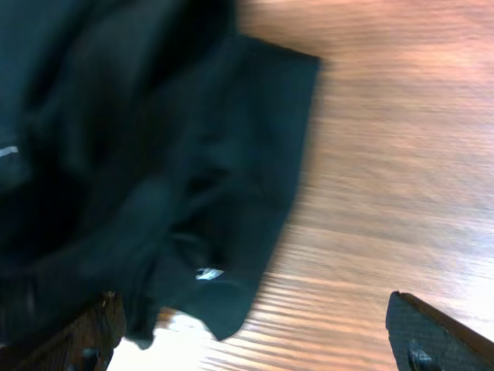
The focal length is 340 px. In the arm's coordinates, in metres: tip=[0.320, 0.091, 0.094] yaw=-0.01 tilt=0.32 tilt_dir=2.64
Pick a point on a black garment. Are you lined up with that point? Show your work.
Black garment: pixel (140, 107)
Spot straight below the gripper: (306, 197)
Error right in the picture ≈ -0.094 m
Error up in the picture ≈ 0.049 m
Picture right, in the arm's axes = (cos(yaw), sin(yaw)) = (cos(-0.01), sin(-0.01)) = (1.000, -0.010)
Picture up, in the arm's axes = (-sin(yaw), cos(yaw)) = (0.010, 1.000)
Move = error right · picture right + error up · picture up = -0.094 · (1.000, -0.010) + 0.049 · (0.010, 1.000) = (-0.094, 0.050) m
New position = tip + move = (0.320, 0.091) + (-0.094, 0.050) = (0.226, 0.141) m
Distance to move = √((-0.094)² + 0.050²) = 0.106 m
Lined up (within 0.02 m)? 0.106 ≥ 0.02, so no
